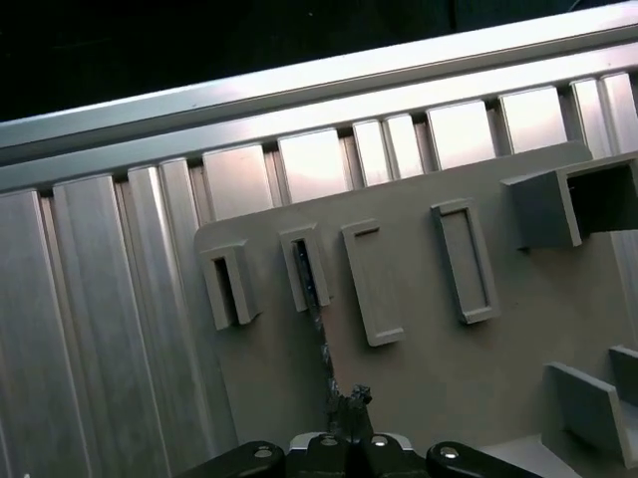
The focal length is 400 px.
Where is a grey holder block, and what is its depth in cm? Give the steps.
Pixel: (473, 286)
Edges: (452, 201), (481, 319)
Apparent span = sqrt((481 - 452)^2 + (319 - 201)^2) = 122 px
Physical span ≈ 5.8 cm
Distance from the camera = focal length * physical span / apparent span = 400 * 5.8 / 122 = 19.0 cm
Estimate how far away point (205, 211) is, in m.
0.204
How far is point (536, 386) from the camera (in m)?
0.199
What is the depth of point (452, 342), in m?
0.198
